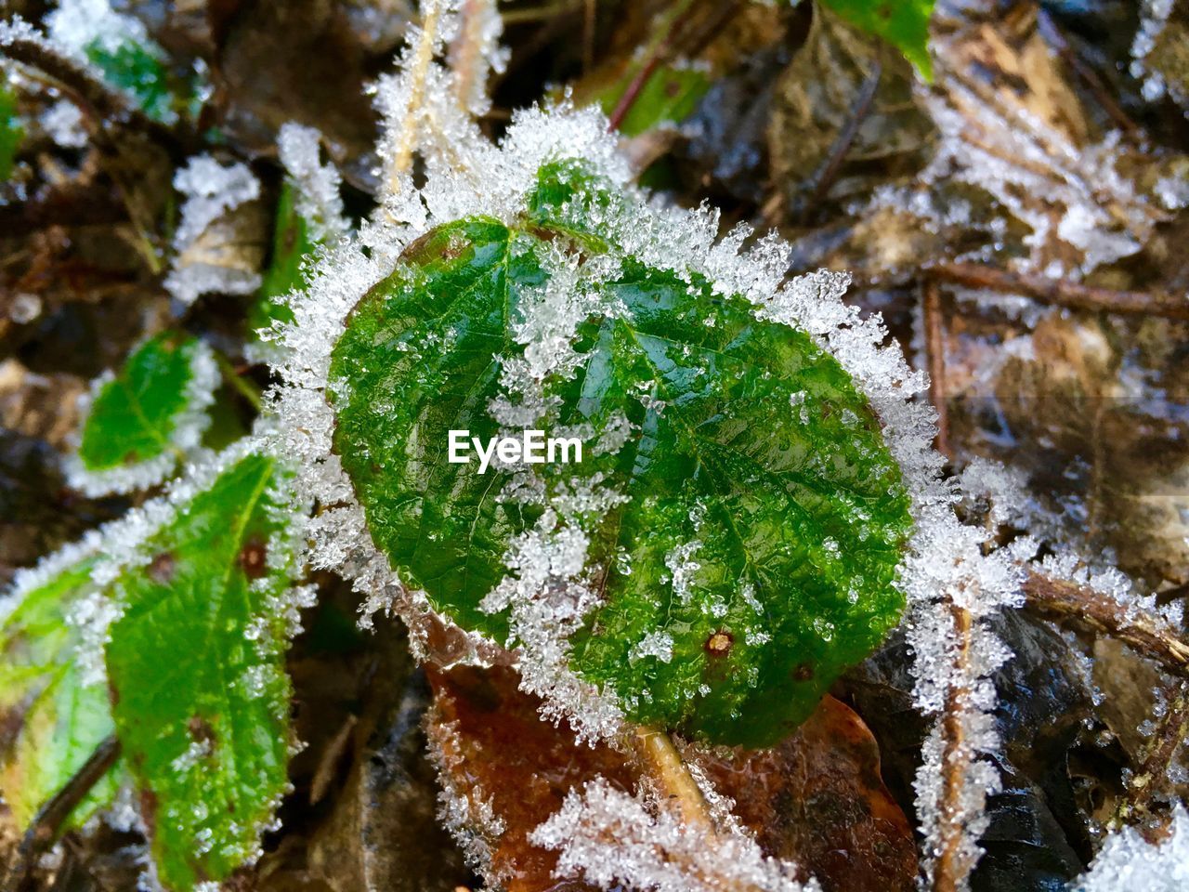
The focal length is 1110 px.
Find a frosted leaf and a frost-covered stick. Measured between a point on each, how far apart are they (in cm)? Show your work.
Frosted leaf: pixel (161, 426), depth: about 10.5 cm
Frost-covered stick: pixel (936, 361), depth: about 9.7 cm
Offset in the image plane: about 7.1 cm
Depth offset = 10.5 - 9.7 = 0.8 cm
Total distance = sqrt(offset in the image plane^2 + depth offset^2) = sqrt(7.1^2 + 0.8^2) = 7.1 cm
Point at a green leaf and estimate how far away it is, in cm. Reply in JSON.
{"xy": [680, 449], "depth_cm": 7.1}
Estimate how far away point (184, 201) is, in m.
0.11
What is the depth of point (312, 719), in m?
0.09
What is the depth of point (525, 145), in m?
0.08
